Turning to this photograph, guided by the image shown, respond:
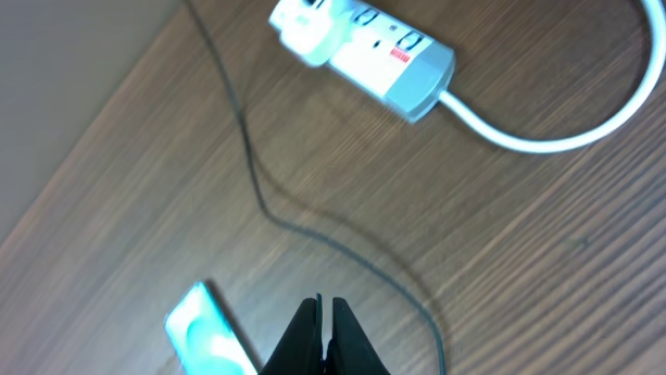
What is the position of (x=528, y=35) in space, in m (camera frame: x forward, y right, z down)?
(0.288, 0.159, -0.124)

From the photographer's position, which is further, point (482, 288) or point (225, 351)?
point (225, 351)

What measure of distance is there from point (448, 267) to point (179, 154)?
1.100 ft

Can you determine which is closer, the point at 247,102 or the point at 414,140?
the point at 414,140

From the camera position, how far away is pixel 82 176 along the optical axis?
50.9 cm

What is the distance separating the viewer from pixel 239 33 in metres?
0.43

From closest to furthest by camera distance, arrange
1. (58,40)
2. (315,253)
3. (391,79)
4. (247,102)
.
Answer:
1. (391,79)
2. (315,253)
3. (247,102)
4. (58,40)

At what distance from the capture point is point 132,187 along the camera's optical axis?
1.494 ft

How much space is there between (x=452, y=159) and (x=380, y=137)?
67mm

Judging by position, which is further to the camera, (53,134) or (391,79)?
(53,134)

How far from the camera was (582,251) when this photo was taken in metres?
0.24

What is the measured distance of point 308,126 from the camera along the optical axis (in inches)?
14.16

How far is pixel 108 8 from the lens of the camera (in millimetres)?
446

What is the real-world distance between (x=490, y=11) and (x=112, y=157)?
0.50 metres

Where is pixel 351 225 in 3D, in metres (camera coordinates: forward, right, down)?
(0.317, 0.016, 0.034)

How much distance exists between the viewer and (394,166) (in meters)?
0.31

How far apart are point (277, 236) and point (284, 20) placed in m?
0.23

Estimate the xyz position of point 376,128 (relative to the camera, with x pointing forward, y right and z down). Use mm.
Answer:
(327, 40, -54)

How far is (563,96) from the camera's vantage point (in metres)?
0.27

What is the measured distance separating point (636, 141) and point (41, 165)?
28.08 inches

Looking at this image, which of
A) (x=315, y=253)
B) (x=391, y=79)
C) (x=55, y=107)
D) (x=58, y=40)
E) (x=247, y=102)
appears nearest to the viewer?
(x=391, y=79)

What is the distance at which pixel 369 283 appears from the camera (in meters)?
0.30

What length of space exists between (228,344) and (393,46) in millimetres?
318
